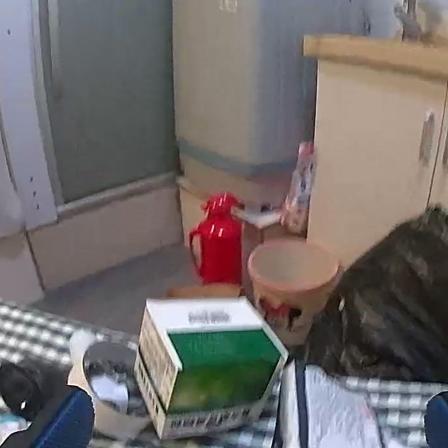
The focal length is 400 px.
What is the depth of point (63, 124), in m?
1.08
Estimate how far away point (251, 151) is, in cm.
102.5
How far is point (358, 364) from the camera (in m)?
0.78
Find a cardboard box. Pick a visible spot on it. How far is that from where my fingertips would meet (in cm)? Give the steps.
Where the fingertips would meet: pixel (264, 385), depth ≈ 12.9 cm
Cardboard box: pixel (208, 364), depth ≈ 25.8 cm
Forward = object depth − fingertip depth = 25.8 − 12.9 = 12.9 cm
Right of the fingertips ≈ -3.5 cm
Down from the fingertips ≈ 2.3 cm
Straight-line distance = √(forward² + right² + down²) = √(12.9² + (-3.5)² + 2.3²) = 13.6 cm
